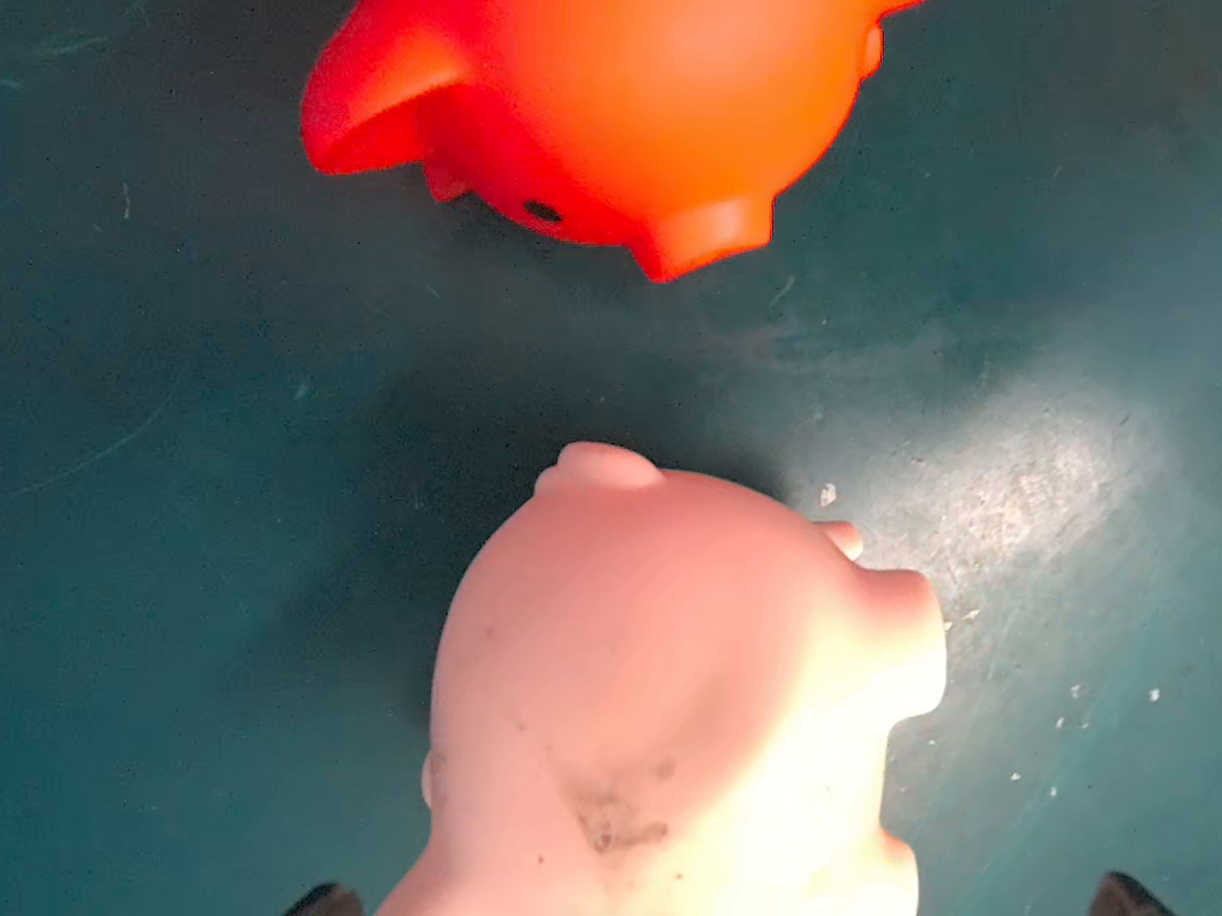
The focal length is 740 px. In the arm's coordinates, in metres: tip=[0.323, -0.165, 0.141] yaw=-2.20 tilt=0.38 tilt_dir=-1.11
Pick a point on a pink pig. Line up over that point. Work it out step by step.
Pink pig: at (682, 672)
Going straight down, the gripper lands at: (684, 716)
Error right in the image ≈ 0.000 m
Error up in the image ≈ 0.006 m
Image right, in the arm's axes = (cos(yaw), sin(yaw)) = (cos(-2.20), sin(-2.20)) = (-0.589, -0.808)
Image up, in the arm's axes = (-sin(yaw), cos(yaw)) = (0.808, -0.589)
Move = error right × image right + error up × image up = 0.000 × (-0.589, -0.808) + 0.006 × (0.808, -0.589) = (0.005, -0.004) m
New position = tip + move = (0.323, -0.165) + (0.005, -0.004) = (0.328, -0.169) m
Distance to move = √(0.005² + (-0.004)²) = 0.006 m
Lined up before the move (within 0.02 m)? 0.006 < 0.02, so yes
